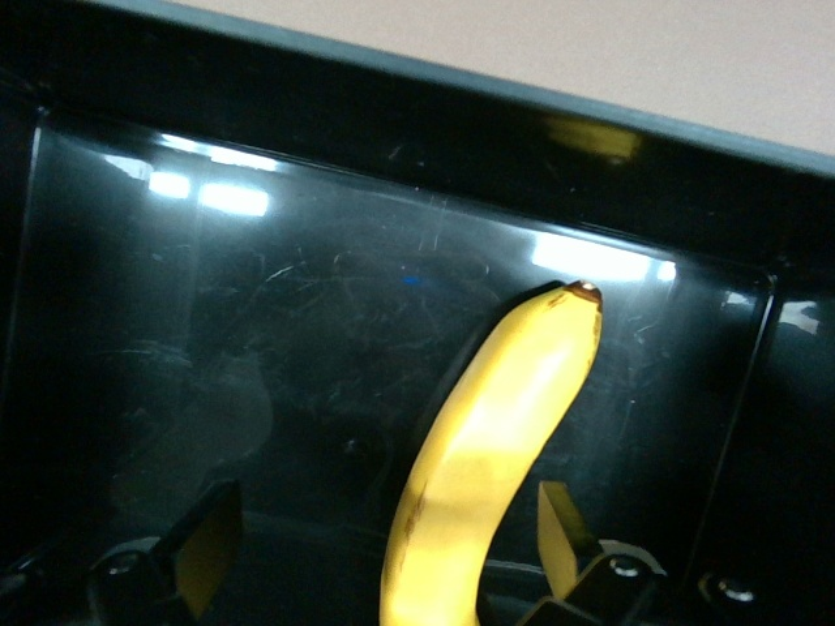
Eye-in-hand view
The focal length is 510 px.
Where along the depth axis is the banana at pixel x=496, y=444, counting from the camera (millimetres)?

about 168 millimeters

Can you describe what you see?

A yellow banana lies in a glossy black tray on a beige surface, with two gripper fingers visible at the bottom and bright lights reflecting off the tray.

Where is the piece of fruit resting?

The banana is lying in a shiny black tray.

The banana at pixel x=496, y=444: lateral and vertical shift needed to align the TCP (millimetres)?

right by 35 millimeters, up by 20 millimeters

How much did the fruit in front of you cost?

I can't tell from the photo.

